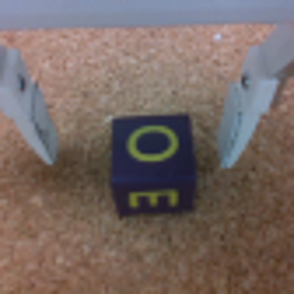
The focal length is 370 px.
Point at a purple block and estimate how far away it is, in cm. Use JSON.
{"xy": [155, 166], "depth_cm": 14.6}
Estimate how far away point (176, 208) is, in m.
0.164
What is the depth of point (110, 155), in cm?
19.2
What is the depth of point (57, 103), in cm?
21.4
